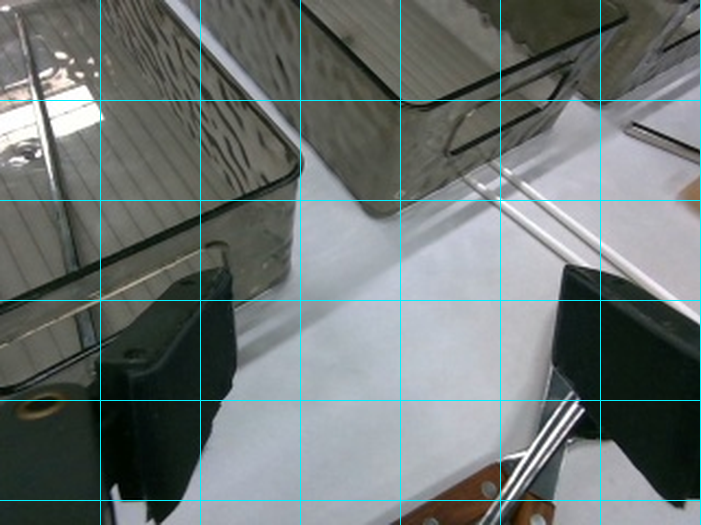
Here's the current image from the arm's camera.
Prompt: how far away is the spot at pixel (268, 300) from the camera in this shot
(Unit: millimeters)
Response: 219

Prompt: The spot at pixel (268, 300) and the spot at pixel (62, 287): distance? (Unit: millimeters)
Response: 97

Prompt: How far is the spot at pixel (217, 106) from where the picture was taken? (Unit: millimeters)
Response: 203

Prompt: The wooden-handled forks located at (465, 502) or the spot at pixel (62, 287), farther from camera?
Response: wooden-handled forks located at (465, 502)

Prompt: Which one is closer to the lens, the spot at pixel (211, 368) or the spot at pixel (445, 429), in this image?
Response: spot at pixel (211, 368)

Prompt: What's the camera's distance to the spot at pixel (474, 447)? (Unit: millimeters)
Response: 196

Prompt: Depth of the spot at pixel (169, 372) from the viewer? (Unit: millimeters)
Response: 69

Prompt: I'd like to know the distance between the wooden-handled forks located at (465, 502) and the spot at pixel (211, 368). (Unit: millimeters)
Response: 135

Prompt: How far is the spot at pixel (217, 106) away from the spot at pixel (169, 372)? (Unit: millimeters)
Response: 161

